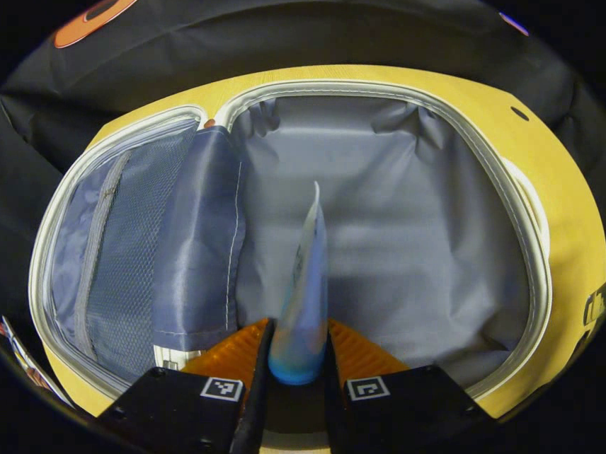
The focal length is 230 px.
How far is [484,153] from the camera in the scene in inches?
5.16

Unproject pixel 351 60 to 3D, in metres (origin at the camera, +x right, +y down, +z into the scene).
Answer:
(0.097, -0.373, 0.323)

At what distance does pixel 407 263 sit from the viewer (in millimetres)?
157

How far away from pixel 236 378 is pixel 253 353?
25 mm

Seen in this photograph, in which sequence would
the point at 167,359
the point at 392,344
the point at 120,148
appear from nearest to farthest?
the point at 167,359
the point at 392,344
the point at 120,148

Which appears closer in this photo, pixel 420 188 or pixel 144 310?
pixel 144 310

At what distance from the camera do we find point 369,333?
13.5 cm

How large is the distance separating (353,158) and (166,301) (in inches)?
7.76

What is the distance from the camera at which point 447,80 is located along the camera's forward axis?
1.025 feet

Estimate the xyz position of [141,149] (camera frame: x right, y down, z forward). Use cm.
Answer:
(-16.4, -9.0, 17.6)

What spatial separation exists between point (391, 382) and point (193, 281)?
0.100 m

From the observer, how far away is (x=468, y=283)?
0.442 feet

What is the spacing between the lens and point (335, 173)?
0.195 m

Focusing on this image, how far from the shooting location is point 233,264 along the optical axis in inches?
5.00

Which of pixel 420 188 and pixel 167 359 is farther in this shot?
pixel 420 188

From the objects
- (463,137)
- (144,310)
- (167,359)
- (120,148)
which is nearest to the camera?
(167,359)

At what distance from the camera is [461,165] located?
0.156 meters

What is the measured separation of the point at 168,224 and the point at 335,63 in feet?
1.467

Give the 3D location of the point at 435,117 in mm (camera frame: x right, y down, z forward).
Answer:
(128, -120, 168)

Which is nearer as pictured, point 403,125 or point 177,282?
point 177,282

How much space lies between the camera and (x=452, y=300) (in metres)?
0.137

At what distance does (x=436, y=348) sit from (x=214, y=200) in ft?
0.619

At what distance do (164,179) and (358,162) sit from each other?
17.1 cm
